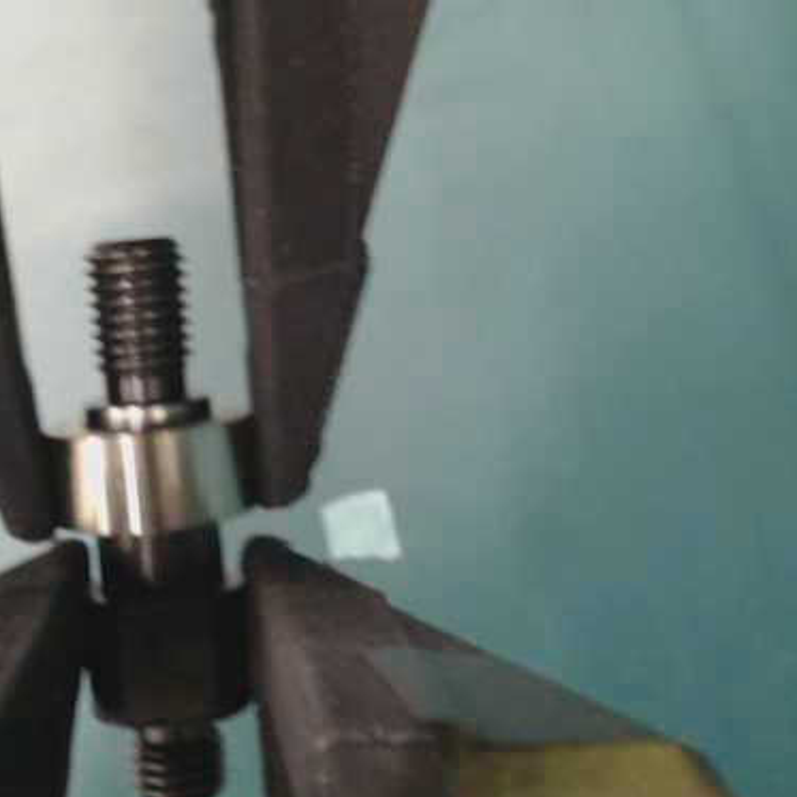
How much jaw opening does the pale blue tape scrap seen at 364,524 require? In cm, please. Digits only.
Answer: 1.3
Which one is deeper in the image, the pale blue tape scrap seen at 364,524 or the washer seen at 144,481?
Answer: pale blue tape scrap
